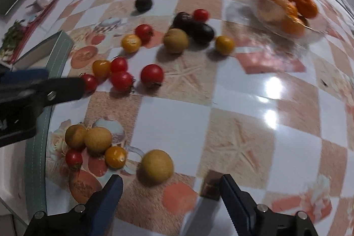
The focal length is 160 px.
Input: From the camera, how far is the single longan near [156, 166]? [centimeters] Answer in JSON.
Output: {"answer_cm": 11.2}
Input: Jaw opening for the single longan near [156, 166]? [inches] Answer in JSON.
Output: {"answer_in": 1.0}
